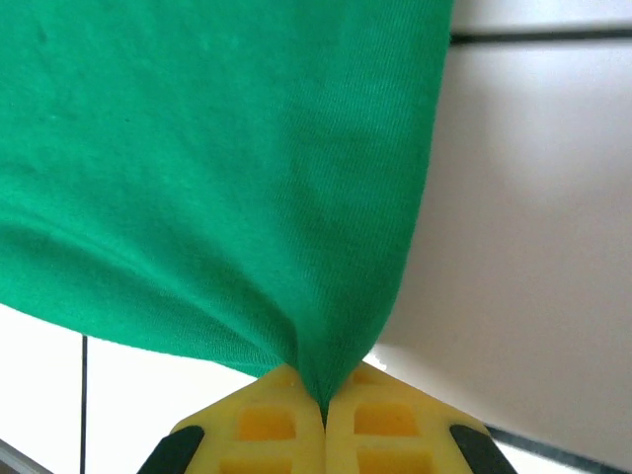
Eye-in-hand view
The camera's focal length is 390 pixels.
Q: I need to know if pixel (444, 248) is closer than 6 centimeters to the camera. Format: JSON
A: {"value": false}
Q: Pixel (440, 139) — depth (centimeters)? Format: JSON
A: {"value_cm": 10.1}
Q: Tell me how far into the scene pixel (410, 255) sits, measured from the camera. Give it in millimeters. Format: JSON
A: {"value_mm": 108}
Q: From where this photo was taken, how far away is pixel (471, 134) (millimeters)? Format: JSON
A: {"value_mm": 98}
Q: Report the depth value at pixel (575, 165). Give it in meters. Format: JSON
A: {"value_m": 0.089}
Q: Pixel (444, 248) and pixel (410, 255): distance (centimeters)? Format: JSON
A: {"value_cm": 0.9}
